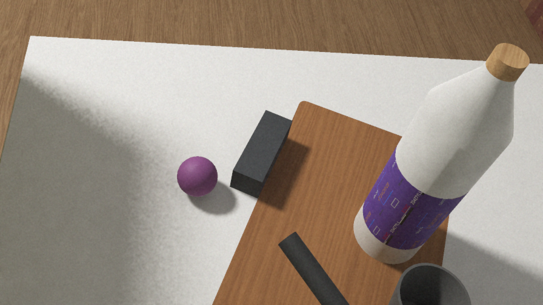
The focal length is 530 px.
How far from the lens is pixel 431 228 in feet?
1.938

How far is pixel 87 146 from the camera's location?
0.688 meters

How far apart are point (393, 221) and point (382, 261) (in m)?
0.087

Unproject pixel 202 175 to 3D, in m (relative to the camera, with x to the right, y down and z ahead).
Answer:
(-0.083, 0.028, 0.634)

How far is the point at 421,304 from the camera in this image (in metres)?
0.622

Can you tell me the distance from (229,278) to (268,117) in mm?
225

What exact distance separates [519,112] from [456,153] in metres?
0.458

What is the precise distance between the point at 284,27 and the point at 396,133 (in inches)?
58.82

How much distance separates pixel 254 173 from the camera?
0.659 m

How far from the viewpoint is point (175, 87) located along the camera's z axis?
774mm

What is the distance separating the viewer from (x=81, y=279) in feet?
1.912

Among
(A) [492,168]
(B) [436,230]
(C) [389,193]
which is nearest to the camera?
(C) [389,193]

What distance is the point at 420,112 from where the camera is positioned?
1.664 feet

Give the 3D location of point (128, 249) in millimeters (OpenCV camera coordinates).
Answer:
(-166, 112, 613)

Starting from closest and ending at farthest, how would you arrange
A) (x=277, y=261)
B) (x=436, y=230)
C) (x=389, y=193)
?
(x=389, y=193) < (x=277, y=261) < (x=436, y=230)

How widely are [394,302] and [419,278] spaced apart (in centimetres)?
4.9

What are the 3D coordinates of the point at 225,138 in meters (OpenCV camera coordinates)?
(-0.064, -0.020, 0.733)

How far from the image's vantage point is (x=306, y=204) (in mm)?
690

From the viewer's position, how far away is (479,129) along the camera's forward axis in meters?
0.465

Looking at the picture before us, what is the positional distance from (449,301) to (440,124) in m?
0.222

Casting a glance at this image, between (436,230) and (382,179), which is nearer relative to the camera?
(382,179)

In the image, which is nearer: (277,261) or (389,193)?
(389,193)
